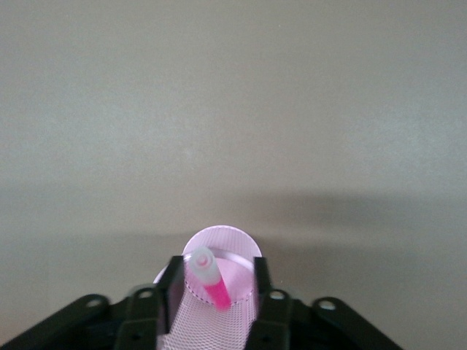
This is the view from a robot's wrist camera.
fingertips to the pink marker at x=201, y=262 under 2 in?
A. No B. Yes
B
